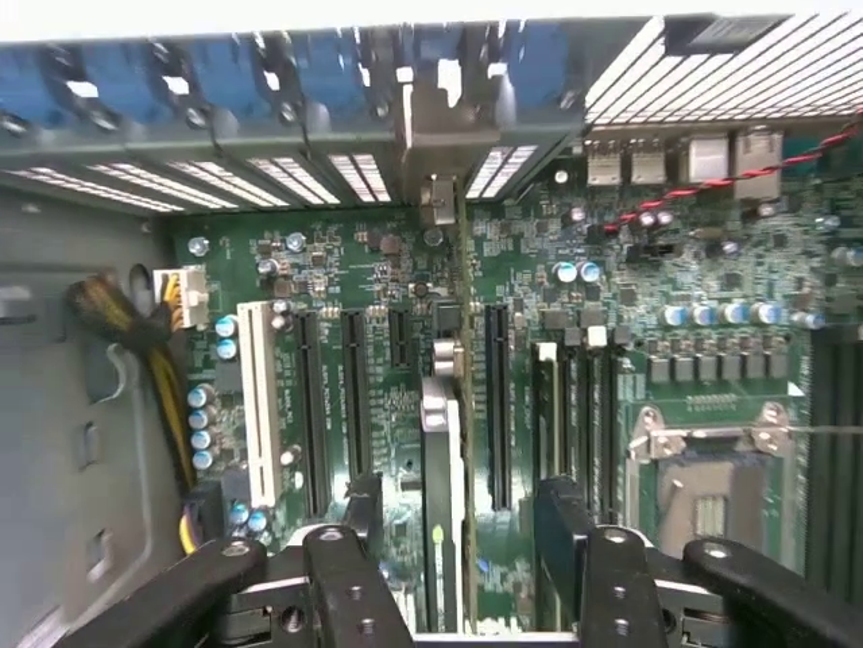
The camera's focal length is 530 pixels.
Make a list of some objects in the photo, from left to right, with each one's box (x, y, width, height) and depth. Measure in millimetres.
1. black yellow power cable: [67, 275, 130, 220], 161 mm
2. black yellow power cable: [160, 274, 40, 281], 199 mm
3. green motherboard: [171, 166, 692, 467], 226 mm
4. red wire: [604, 108, 259, 127], 201 mm

